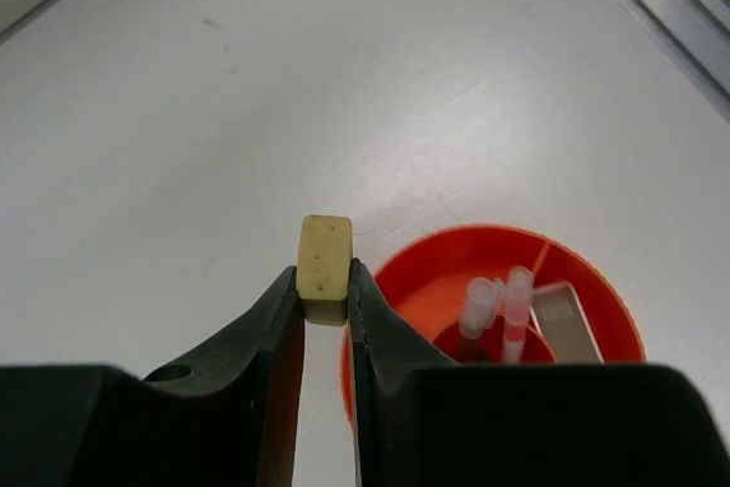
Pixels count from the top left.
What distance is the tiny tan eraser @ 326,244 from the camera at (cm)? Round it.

Depth: 13 cm.

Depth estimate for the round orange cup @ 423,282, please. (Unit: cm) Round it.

It's 31 cm away.

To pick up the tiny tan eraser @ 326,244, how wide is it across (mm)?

Around 13 mm, I'd say.

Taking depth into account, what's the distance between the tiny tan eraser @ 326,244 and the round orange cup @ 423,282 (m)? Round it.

Looks like 0.20 m.

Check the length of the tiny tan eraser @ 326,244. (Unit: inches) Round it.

I make the tiny tan eraser @ 326,244 about 1 in.

